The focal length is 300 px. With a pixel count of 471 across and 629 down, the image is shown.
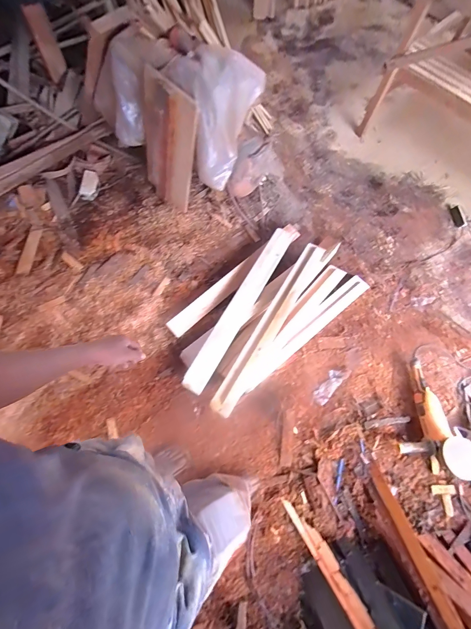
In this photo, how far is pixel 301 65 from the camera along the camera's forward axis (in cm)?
218.5

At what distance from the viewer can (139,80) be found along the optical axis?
1.31 meters

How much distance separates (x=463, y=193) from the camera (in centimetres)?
191.3

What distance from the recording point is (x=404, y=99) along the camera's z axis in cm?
178.5

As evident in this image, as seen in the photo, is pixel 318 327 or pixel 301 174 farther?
pixel 301 174

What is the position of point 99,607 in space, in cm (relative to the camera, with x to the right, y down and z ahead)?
(-10.5, 22.6, 23.4)

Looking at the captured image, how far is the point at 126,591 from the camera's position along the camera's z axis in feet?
0.87

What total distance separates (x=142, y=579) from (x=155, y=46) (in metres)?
1.72

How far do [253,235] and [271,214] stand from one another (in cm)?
18.8

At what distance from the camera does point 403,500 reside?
1.22m

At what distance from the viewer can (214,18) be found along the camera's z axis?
81.99 inches

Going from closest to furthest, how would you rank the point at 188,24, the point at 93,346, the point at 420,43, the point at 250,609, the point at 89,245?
the point at 93,346, the point at 250,609, the point at 188,24, the point at 89,245, the point at 420,43

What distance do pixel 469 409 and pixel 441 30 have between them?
7.384 feet

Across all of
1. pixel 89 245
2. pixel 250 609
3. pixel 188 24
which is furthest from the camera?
pixel 89 245

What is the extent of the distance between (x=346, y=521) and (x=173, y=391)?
87.5cm

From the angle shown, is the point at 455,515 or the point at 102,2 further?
the point at 102,2

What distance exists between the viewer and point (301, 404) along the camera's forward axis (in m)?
1.34

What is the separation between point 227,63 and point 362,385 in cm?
147.1

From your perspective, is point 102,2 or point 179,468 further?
point 102,2

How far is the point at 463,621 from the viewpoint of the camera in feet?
3.15

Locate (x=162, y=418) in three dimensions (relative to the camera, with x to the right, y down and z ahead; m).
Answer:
(-0.317, 0.455, 1.319)

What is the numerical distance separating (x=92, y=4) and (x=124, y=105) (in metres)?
1.13

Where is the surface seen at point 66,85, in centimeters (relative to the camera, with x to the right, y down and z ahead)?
(-107.9, -145.6, 192.8)
